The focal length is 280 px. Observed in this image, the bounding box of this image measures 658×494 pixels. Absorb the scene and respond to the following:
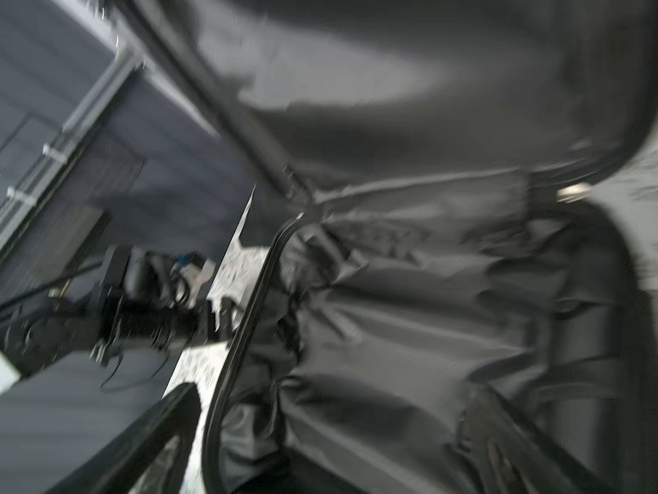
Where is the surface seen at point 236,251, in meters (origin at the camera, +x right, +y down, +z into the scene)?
(-0.233, 0.010, 0.709)

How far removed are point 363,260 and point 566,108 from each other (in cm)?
27.2

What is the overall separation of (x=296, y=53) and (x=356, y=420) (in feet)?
1.167

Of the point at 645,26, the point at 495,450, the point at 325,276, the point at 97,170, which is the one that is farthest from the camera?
the point at 97,170

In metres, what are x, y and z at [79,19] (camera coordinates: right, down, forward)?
(-0.493, -0.424, 0.548)

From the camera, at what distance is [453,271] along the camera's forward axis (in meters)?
0.322

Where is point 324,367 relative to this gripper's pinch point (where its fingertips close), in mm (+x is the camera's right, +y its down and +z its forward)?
(-6, 104, 284)

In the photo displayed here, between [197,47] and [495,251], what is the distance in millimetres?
364

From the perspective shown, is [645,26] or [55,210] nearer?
[645,26]

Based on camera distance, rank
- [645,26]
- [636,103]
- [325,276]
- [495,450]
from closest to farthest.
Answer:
1. [495,450]
2. [645,26]
3. [636,103]
4. [325,276]

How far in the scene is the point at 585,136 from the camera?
0.623 ft

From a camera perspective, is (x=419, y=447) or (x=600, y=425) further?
(x=419, y=447)

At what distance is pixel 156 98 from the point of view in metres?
0.659

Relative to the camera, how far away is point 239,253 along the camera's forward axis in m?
0.698

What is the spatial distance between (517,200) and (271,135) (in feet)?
0.870

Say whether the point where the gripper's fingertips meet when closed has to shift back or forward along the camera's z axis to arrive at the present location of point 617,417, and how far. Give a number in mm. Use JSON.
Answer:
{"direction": "forward", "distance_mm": 65}

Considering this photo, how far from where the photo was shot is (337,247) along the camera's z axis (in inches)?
15.92

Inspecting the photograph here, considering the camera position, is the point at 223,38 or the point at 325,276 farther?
the point at 325,276

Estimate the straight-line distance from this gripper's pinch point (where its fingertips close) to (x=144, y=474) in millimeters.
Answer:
53

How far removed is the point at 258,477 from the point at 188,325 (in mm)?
205

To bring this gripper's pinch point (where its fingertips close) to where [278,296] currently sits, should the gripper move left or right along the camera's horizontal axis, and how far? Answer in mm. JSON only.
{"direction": "left", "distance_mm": 72}

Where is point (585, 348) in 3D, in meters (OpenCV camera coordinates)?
(0.179, 0.066, 0.190)

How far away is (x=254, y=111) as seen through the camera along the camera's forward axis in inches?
12.28

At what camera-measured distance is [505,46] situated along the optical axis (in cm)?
16.9

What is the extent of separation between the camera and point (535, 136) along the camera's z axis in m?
0.202

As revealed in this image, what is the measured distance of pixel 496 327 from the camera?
0.265m

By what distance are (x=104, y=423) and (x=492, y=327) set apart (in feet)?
2.568
